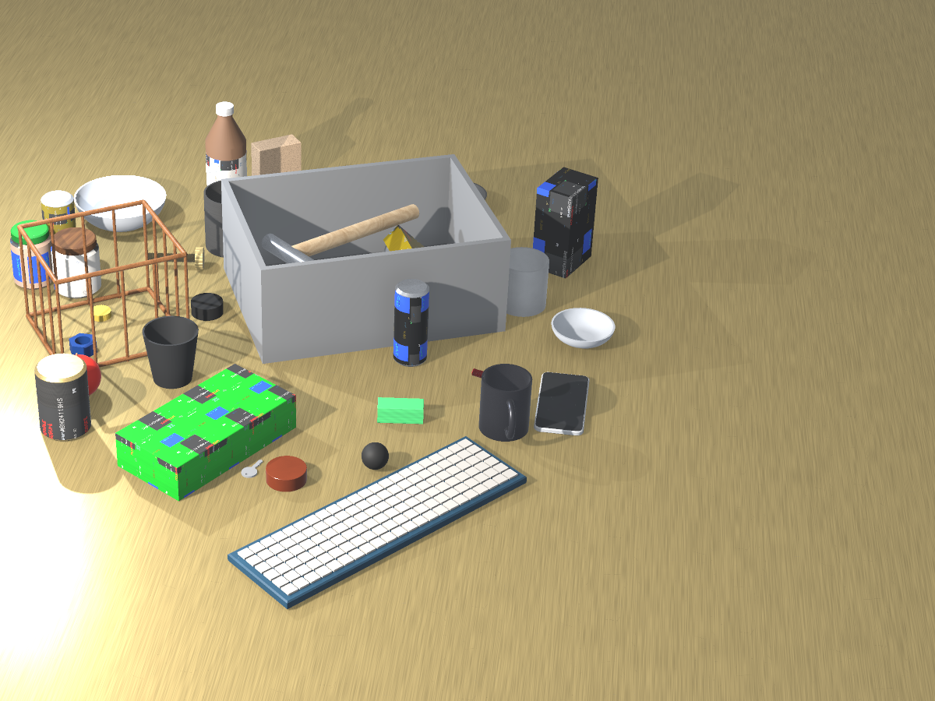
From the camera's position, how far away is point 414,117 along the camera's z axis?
3.721m

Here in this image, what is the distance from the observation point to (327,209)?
3.198 meters

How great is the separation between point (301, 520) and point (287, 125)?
1247 mm

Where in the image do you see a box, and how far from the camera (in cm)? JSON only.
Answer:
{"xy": [206, 431], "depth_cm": 271.2}

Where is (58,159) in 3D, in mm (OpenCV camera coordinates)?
(-753, -353, 3511)

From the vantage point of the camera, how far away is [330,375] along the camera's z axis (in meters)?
2.954

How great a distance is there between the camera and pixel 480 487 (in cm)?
270.1

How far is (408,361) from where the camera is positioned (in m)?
2.972

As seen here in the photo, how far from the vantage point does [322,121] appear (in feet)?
12.105

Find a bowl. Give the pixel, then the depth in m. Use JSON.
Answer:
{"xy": [583, 327], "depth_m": 3.093}

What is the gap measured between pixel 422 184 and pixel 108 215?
1.852 feet

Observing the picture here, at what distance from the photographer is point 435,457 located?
2756 mm

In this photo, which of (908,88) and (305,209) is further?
(908,88)

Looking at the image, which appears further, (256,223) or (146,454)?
(256,223)

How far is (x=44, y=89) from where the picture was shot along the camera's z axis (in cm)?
375.4

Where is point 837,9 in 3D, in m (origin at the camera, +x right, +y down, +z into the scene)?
(0.829, -0.764, 4.270)

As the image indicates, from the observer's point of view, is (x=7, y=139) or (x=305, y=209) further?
(x=7, y=139)

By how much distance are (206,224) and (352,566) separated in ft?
2.935

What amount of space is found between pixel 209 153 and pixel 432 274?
1.725 ft
